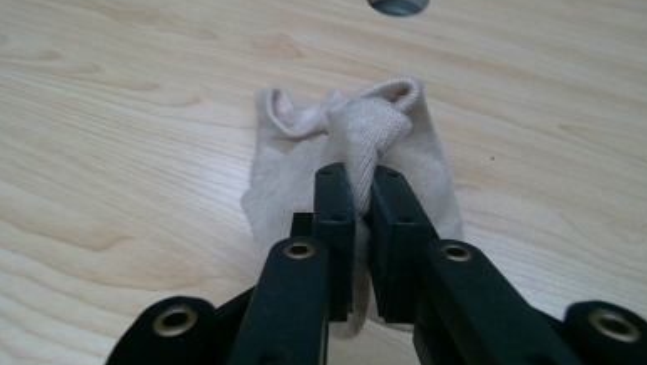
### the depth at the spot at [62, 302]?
17.4 cm

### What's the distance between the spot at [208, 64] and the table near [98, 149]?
9.0 cm

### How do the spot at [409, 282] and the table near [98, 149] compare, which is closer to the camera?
the spot at [409, 282]

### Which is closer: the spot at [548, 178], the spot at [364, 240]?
the spot at [364, 240]

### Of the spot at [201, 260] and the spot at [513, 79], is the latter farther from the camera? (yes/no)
yes

